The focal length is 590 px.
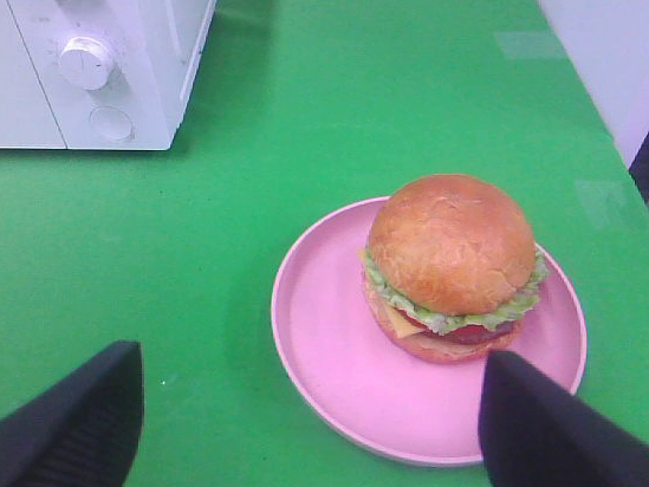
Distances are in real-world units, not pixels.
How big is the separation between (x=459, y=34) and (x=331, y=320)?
418 millimetres

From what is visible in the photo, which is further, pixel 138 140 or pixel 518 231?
pixel 138 140

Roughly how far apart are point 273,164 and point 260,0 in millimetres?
305

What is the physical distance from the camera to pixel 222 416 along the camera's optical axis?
0.370 metres

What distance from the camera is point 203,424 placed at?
367 millimetres

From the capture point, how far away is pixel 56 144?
521 millimetres

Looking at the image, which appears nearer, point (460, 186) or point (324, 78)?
point (460, 186)

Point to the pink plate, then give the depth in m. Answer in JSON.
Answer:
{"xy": [330, 349], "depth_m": 0.390}

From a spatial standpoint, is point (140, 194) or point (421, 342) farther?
point (140, 194)

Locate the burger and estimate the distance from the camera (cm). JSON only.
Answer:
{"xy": [450, 267], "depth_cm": 32.3}

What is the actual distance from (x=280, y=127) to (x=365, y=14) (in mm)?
228

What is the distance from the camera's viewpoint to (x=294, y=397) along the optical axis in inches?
14.87

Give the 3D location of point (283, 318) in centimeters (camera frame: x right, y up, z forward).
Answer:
(-2.7, -4.9, 38.6)

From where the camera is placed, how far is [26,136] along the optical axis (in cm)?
51.5

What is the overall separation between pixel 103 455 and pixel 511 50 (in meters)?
0.648

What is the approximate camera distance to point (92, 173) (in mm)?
522

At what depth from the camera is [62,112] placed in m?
0.494

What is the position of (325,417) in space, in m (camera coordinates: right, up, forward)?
(0.001, -0.100, 0.342)

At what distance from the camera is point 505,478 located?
11.4 cm
